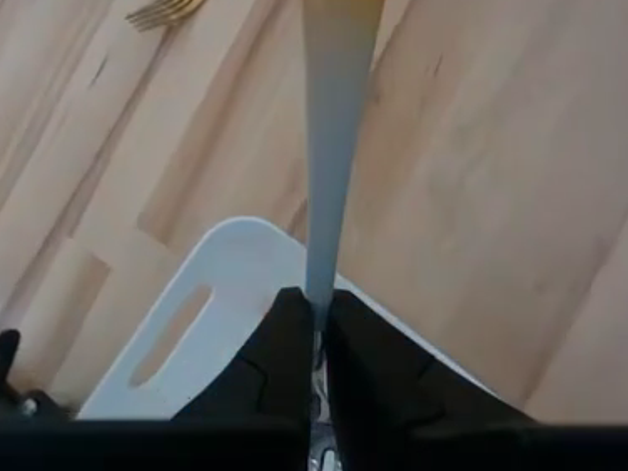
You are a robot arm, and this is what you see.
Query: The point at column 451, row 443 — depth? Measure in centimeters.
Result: 5.0
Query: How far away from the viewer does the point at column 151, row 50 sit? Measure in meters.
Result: 0.346
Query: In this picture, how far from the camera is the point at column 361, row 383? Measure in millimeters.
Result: 75
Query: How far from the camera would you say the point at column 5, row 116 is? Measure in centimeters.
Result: 38.0
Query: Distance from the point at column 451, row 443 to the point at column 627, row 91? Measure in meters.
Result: 0.254
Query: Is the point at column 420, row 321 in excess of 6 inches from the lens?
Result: yes
